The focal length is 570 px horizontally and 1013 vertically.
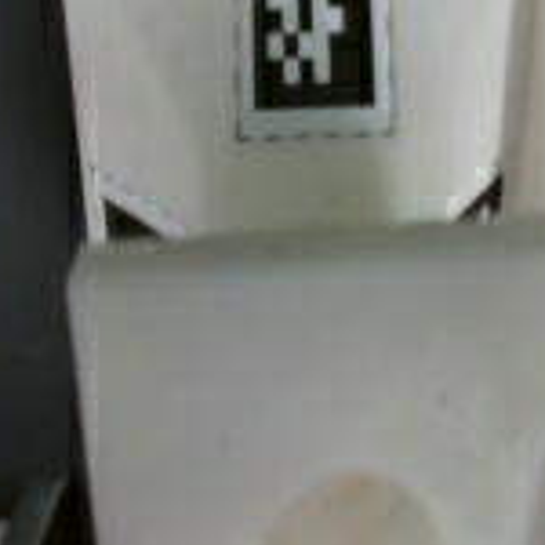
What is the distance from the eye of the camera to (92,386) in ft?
0.211

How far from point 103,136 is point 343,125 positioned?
42 millimetres

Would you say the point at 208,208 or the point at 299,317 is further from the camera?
the point at 208,208

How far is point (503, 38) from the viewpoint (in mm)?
101

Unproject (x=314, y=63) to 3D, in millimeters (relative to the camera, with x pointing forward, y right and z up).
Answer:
(96, 7, 20)

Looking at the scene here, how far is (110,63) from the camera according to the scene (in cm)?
9.8

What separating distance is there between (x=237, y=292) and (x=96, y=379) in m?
0.016

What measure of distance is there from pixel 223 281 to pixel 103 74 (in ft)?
0.159

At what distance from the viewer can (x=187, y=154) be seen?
0.097m

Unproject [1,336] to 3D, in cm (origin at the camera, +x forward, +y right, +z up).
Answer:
(12.9, -5.8, -0.8)

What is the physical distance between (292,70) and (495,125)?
0.040 metres

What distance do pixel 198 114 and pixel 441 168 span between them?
0.044 meters

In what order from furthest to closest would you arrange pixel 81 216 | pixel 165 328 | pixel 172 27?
1. pixel 81 216
2. pixel 172 27
3. pixel 165 328

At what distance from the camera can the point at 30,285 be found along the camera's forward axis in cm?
12.6

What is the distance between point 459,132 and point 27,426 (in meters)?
0.101

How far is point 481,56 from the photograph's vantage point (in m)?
0.101

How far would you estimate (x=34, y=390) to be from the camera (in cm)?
13.2

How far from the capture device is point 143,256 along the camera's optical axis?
0.062 metres

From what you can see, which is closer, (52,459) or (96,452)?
(96,452)

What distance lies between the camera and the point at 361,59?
0.096m

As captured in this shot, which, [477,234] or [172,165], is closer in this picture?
[477,234]

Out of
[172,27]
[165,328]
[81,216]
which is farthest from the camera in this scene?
[81,216]

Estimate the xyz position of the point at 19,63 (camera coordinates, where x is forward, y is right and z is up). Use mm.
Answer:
(114, -49, 23)
